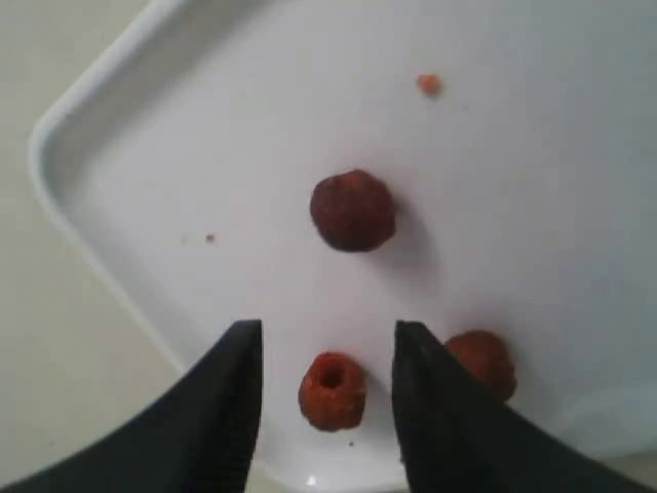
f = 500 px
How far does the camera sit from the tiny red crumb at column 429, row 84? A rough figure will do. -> approx. 0.14 meters
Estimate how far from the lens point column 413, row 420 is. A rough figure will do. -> approx. 0.10 meters
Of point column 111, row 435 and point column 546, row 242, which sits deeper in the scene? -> point column 546, row 242
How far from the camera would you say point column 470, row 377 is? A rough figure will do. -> approx. 0.09 meters
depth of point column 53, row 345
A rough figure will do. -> approx. 0.27 meters
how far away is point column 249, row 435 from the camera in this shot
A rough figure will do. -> approx. 0.11 meters
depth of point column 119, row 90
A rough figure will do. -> approx. 0.17 meters
